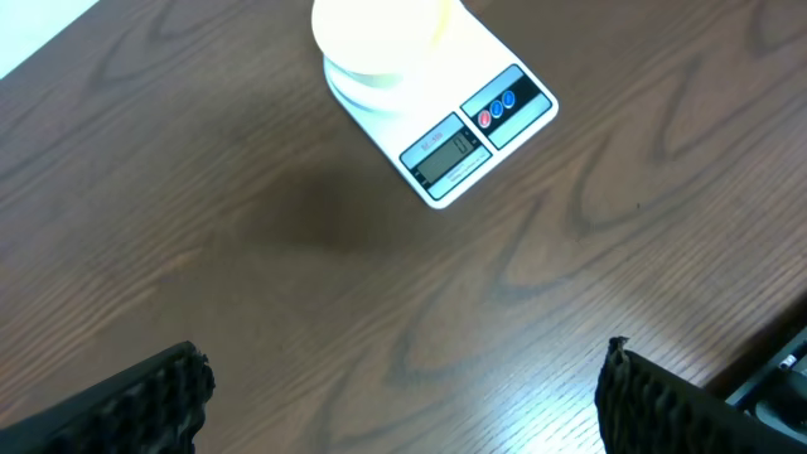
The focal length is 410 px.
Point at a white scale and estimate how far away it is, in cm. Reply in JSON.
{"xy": [447, 119], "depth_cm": 37.5}
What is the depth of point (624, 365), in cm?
8.6
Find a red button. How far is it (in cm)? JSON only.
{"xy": [483, 117], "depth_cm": 37.4}
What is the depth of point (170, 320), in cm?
39.4
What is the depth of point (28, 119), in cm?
47.0
